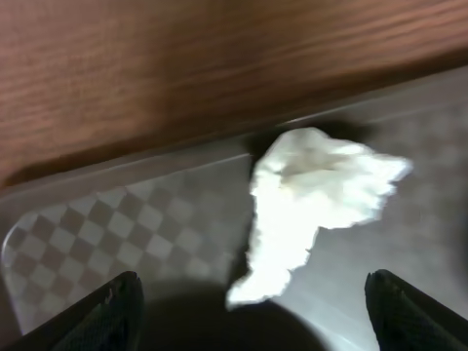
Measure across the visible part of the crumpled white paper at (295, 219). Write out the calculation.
True size ≈ 10.7 cm
Opposite edges: (236, 304), (351, 141)
Size in the image = √((351 − 236)² + (304 − 141)²) = 199 px
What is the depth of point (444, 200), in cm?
17.4
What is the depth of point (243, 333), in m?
0.182
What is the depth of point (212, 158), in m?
0.174
